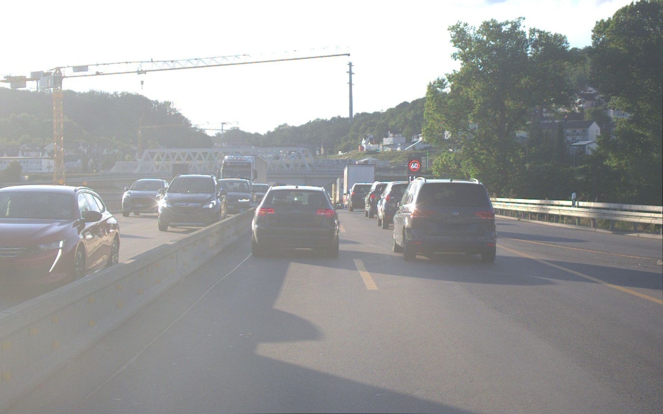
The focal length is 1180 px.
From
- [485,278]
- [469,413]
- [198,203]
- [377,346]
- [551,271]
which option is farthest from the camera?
[198,203]

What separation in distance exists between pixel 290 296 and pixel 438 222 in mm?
6913

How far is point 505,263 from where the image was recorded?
22.2 m

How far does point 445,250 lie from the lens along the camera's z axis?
72.1 ft

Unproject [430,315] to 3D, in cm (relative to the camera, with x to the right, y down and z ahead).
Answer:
(115, 128, 1347)

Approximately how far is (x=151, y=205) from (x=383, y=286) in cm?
3224

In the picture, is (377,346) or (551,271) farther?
(551,271)

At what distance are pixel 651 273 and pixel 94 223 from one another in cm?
999

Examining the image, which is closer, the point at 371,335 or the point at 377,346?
the point at 377,346

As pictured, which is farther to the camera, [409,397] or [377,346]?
[377,346]

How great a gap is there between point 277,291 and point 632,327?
528 cm

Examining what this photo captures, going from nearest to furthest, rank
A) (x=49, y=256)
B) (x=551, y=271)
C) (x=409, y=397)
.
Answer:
(x=409, y=397) → (x=49, y=256) → (x=551, y=271)

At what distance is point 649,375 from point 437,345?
216 centimetres

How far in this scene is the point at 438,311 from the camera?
13869mm

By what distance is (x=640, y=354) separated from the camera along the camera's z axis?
10.5 m

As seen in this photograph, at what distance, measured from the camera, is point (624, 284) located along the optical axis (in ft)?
59.2

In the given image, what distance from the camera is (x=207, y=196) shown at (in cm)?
3429

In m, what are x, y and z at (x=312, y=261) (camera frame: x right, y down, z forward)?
(-0.32, 1.09, 22.00)

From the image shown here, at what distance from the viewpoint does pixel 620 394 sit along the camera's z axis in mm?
8557

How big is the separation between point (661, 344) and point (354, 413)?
4616 mm

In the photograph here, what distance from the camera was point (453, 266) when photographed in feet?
69.9

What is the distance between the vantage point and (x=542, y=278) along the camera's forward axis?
18.8 m

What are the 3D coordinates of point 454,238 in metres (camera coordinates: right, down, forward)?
(2.32, 0.65, 21.86)
